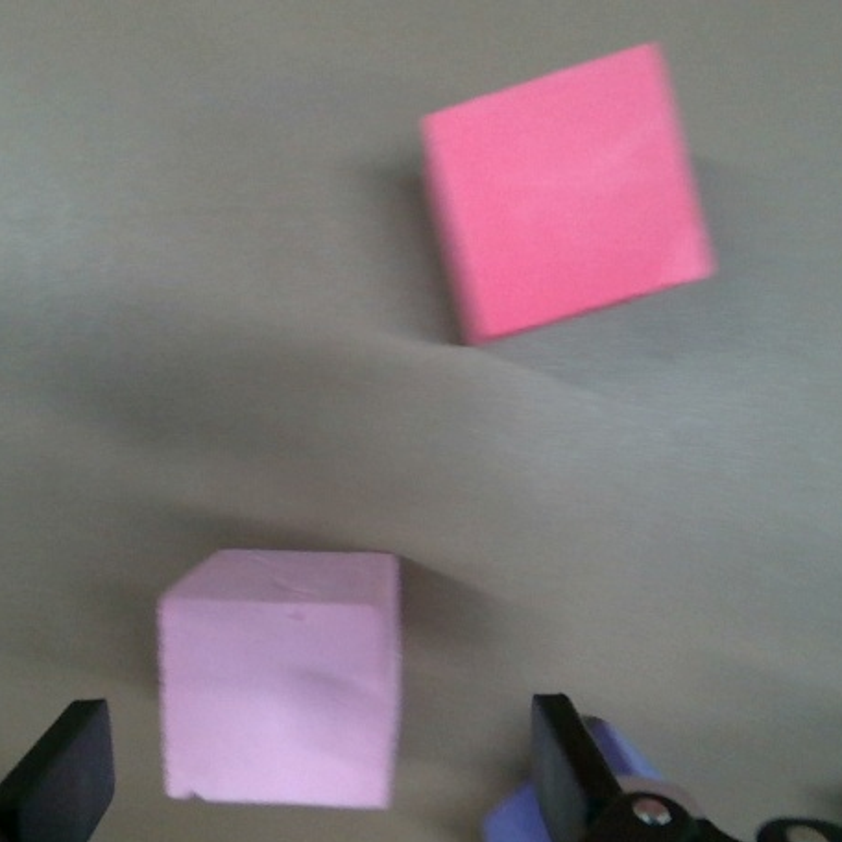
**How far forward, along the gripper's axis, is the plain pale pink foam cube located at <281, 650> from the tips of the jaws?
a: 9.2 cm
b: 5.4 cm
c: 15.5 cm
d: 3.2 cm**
d

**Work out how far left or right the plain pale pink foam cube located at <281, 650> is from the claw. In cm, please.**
1.3 cm left

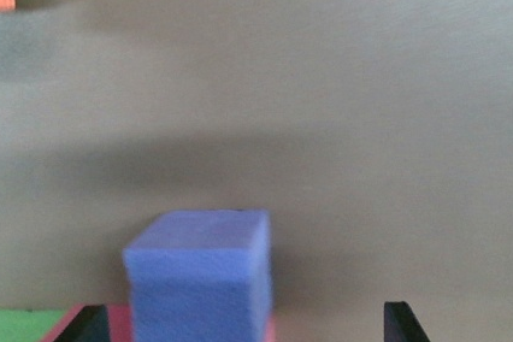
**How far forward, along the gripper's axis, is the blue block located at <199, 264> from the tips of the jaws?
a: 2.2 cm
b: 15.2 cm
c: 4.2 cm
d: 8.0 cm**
c

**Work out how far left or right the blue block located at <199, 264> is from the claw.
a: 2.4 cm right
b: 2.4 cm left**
b

